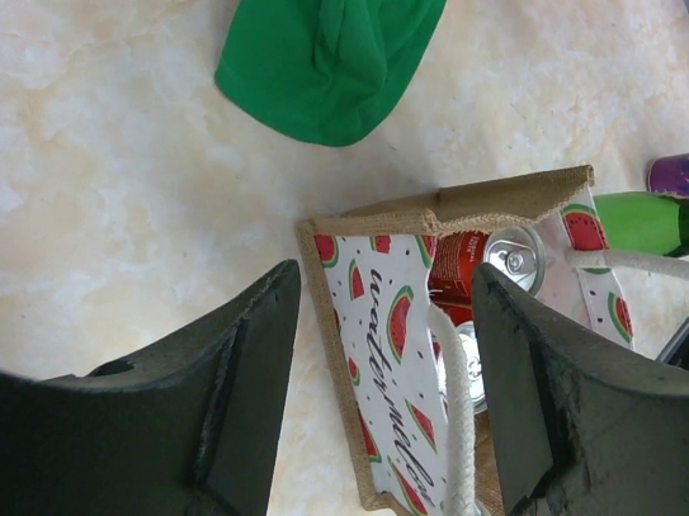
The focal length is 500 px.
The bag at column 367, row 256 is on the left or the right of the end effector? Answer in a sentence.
The answer is left.

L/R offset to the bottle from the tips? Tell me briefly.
0.224 metres to the right, approximately.

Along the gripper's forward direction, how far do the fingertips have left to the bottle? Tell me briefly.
0.181 metres along the approach axis.

